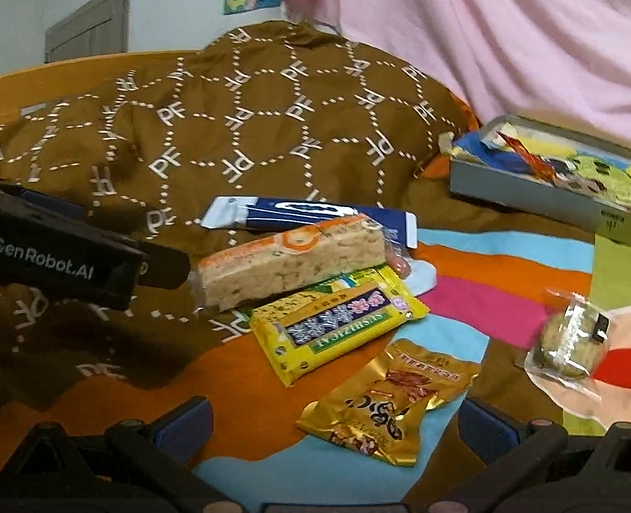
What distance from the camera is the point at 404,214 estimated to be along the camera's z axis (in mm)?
324

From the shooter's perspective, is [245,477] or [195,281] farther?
[195,281]

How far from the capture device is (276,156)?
1.251 ft

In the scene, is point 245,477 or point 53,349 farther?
point 53,349

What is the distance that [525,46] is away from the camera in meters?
0.446

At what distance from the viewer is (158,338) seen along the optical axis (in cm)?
20.8

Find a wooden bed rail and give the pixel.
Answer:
[23, 82]

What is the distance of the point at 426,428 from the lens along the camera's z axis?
0.580ft

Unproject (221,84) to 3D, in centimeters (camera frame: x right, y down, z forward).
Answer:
(-11.8, -21.7, 43.5)

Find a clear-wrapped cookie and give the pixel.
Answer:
[568, 346]

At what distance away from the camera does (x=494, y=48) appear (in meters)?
0.471

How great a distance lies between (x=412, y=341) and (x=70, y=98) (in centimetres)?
42.7

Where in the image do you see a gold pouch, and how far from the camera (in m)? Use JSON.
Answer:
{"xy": [387, 413], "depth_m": 0.182}

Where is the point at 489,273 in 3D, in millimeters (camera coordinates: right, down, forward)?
(135, 11, 276)

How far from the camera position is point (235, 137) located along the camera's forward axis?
1.295ft

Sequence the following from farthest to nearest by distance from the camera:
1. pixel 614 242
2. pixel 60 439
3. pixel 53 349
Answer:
pixel 614 242 > pixel 53 349 > pixel 60 439

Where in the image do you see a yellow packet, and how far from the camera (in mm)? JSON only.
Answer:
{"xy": [336, 328], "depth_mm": 231}

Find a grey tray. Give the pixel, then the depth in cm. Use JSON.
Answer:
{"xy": [591, 206], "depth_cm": 27.4}

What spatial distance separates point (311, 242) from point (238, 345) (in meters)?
0.081

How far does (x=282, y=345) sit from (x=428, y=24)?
0.538 meters

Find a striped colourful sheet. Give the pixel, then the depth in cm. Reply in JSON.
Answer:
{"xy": [513, 269], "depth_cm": 27.3}

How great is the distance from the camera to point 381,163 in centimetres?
37.2

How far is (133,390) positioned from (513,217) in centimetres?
34.3
